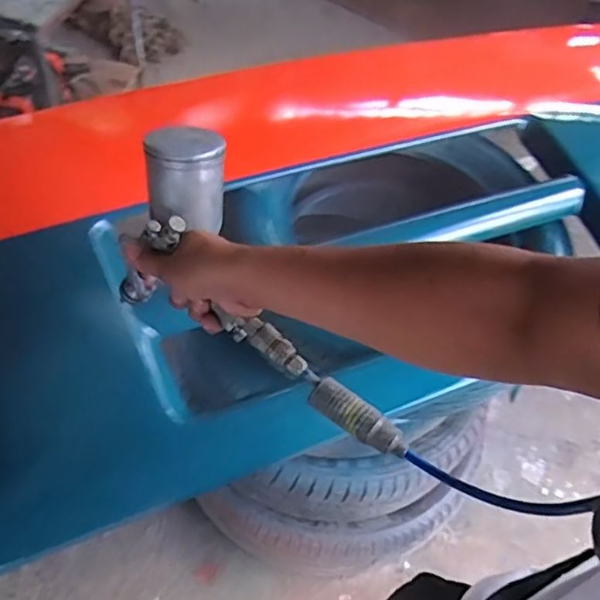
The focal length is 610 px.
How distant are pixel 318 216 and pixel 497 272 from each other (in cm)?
80.0

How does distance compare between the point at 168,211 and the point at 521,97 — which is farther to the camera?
the point at 521,97

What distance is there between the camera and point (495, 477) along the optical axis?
146.0 centimetres

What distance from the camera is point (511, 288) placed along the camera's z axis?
385 mm

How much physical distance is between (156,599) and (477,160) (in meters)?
1.052

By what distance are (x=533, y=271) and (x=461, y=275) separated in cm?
4.7

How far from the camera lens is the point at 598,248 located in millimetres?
981

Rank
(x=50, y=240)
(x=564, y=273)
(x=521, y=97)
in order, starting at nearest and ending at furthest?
(x=564, y=273)
(x=50, y=240)
(x=521, y=97)

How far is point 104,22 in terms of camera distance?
2426 millimetres

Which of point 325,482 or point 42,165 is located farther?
point 42,165

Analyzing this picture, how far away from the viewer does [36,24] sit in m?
1.397

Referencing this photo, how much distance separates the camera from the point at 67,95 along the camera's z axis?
184.3 cm

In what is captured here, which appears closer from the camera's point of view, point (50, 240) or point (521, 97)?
point (50, 240)

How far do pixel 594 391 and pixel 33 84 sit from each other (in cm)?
176.1

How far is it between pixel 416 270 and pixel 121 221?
534 mm

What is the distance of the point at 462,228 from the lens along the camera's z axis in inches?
36.22

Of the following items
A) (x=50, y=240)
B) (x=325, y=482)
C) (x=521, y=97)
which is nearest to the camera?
(x=50, y=240)

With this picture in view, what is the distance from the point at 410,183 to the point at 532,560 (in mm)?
839

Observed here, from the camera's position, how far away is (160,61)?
2337mm

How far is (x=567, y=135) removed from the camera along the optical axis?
1.617 m

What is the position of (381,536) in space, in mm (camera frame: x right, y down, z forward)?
(150, 434, 1122)

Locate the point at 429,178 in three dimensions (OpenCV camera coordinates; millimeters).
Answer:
(231, -217, 1087)

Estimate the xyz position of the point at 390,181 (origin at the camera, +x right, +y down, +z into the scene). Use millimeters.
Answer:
(166, -216, 1113)
